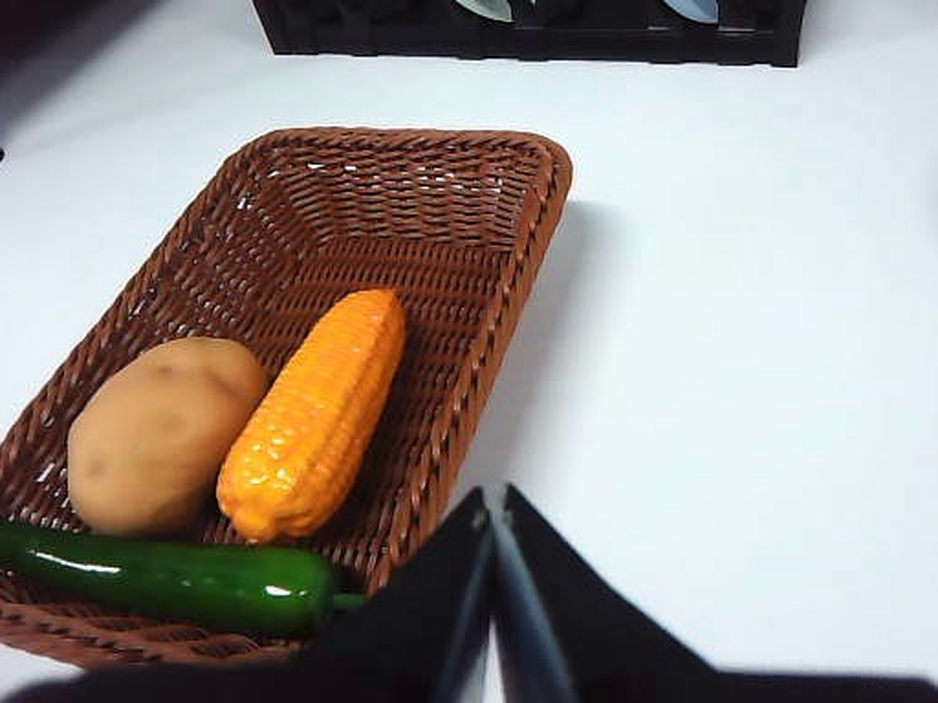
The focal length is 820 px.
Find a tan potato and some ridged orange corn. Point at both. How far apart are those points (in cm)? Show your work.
Tan potato: pixel (152, 438), depth ≈ 32.4 cm
Ridged orange corn: pixel (290, 469), depth ≈ 30.8 cm
Difference across the image ≈ 5.8 cm
Depth difference = 32.4 - 30.8 = 1.6 cm
Total distance = √(difference across the image² + depth difference²) = √(5.8² + 1.6²) = 6.0 cm
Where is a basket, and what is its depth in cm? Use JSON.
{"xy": [316, 215], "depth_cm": 47.3}
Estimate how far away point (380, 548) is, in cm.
33.4
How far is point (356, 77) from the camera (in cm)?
62.6
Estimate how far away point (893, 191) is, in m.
0.438
